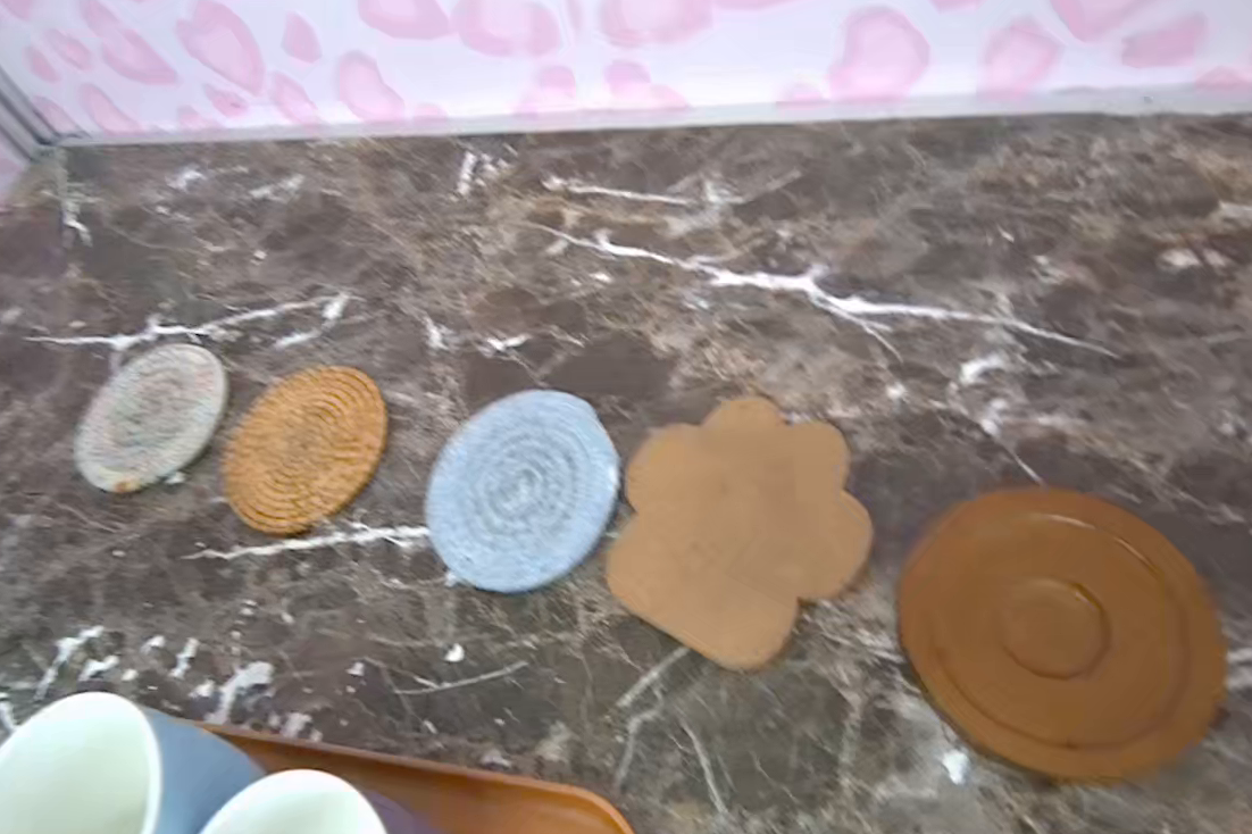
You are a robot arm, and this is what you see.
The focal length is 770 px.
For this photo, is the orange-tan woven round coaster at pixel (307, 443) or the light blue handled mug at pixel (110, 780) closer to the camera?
The light blue handled mug.
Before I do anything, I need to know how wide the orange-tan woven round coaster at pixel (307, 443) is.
10.5 centimeters.
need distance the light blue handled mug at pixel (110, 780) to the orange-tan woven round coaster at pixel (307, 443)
19.4 centimeters.
